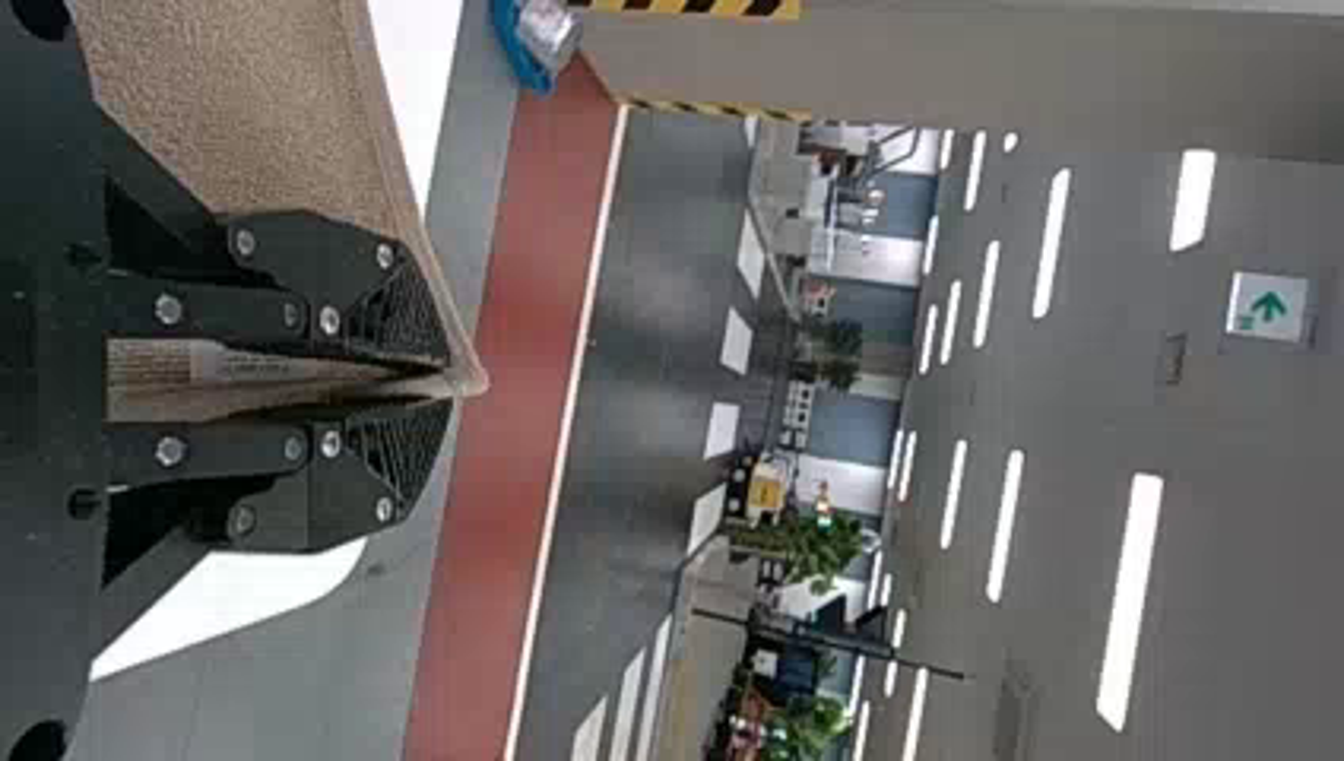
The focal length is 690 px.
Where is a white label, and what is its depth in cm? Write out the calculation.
Location: (1266, 305)
Endpoints: (1264, 339), (1271, 276)
Apparent span = √((1271 - 1264)² + (339 - 276)²) = 63 px
Real span ≈ 22.7 cm
Distance from the camera = focal length × real span / apparent span = 690 × 22.7 / 63 = 248.6 cm
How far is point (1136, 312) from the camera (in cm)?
391.4
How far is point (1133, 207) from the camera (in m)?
4.267
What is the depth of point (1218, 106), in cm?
206.5
